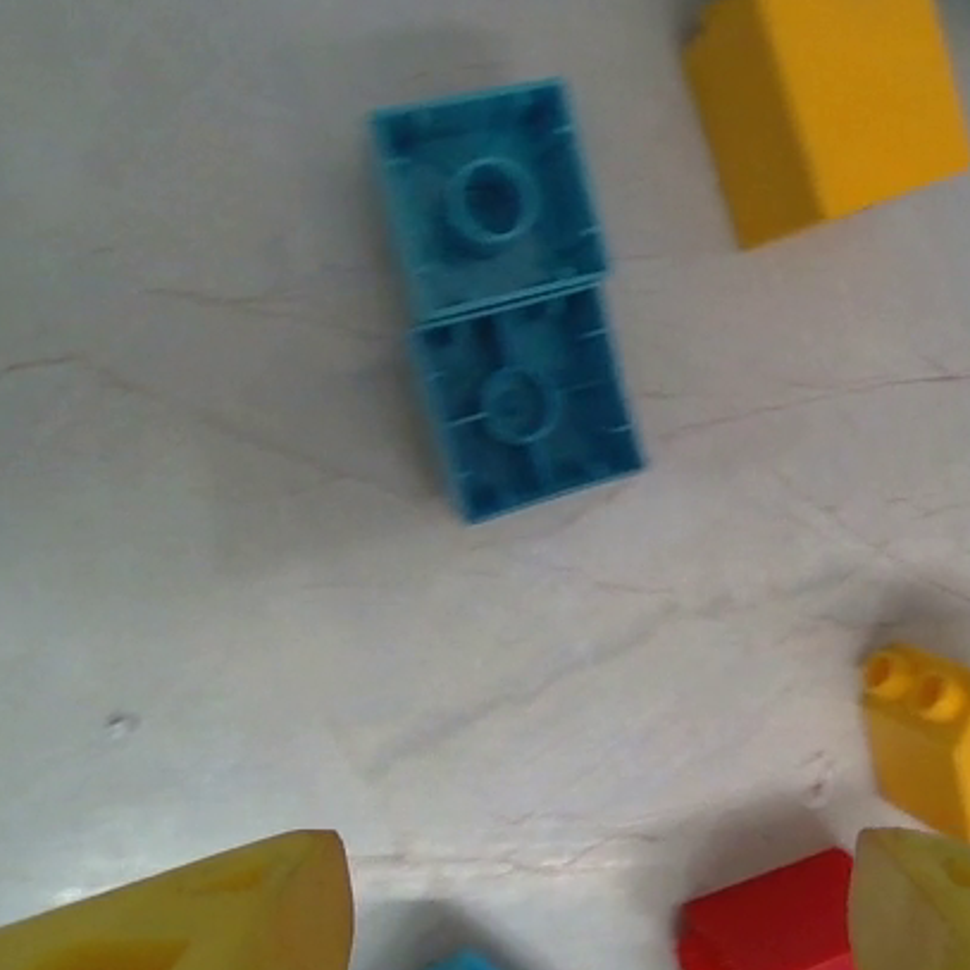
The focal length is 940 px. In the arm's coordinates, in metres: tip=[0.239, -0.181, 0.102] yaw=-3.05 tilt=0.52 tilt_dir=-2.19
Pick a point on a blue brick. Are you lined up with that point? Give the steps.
Blue brick: at (487, 184)
Where the gripper would land: (436, 692)
Gap right in the image ~ 0.006 m
Gap up in the image ~ 0.086 m
Image right, in the arm's axes = (cos(yaw), sin(yaw)) = (cos(-3.05), sin(-3.05)) = (-0.996, -0.091)
Image up, in the arm's axes = (-sin(yaw), cos(yaw)) = (0.091, -0.996)
Move = gap right * image right + gap up * image up = 0.006 * (-0.996, -0.091) + 0.086 * (0.091, -0.996) = (0.002, -0.086) m
Target = tip + move = (0.239, -0.181) + (0.002, -0.086) = (0.241, -0.267) m
Distance to move = sqrt(0.002**2 + (-0.086)**2) = 0.086 m
Lined up (within 0.02 m)? 0.086 >= 0.02, so no
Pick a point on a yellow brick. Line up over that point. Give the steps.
Yellow brick: at (821, 65)
Where the gripper would land: (436, 692)
Gap right in the image ~ 0.057 m
Gap up in the image ~ 0.105 m
Image right, in the arm's axes = (cos(yaw), sin(yaw)) = (cos(-3.05), sin(-3.05)) = (-0.996, -0.091)
Image up, in the arm's axes = (-sin(yaw), cos(yaw)) = (0.091, -0.996)
Move = gap right * image right + gap up * image up = 0.057 * (-0.996, -0.091) + 0.105 * (0.091, -0.996) = (-0.047, -0.110) m
Target = tip + move = (0.239, -0.181) + (-0.047, -0.110) = (0.192, -0.291) m
Distance to move = sqrt((-0.047)**2 + (-0.110)**2) = 0.120 m
Already lined up (within 0.02 m)? 0.120 >= 0.02, so no
